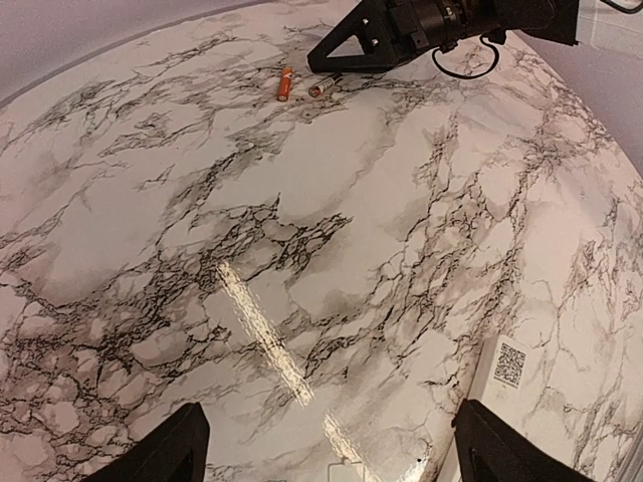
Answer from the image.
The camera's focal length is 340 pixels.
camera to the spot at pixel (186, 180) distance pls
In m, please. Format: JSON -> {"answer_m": 0.245}
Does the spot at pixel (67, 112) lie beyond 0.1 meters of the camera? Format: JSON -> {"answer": true}
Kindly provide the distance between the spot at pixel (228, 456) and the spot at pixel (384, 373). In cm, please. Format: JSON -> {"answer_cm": 11.7}
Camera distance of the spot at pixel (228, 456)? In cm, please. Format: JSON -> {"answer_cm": 17.8}
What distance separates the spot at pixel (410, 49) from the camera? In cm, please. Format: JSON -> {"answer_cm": 25.9}
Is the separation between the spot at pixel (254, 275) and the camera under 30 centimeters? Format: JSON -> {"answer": true}
